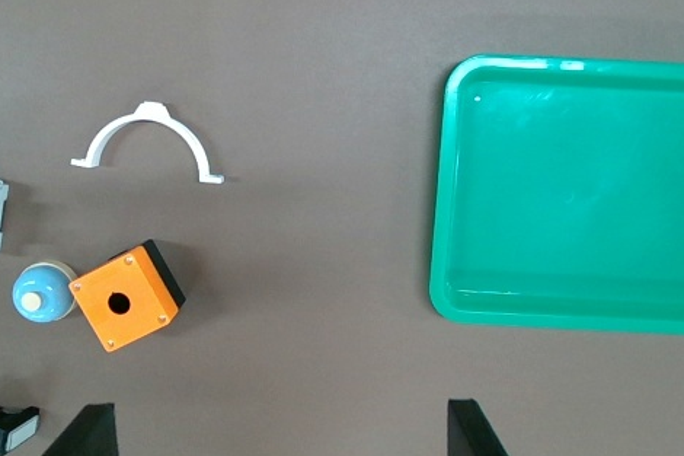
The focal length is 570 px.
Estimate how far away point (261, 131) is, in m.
0.568
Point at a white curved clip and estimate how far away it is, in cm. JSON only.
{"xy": [156, 112], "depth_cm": 55.3}
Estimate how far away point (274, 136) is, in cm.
56.8
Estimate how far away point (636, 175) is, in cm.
56.3
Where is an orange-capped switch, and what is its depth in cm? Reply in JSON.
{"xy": [130, 297], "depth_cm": 53.2}
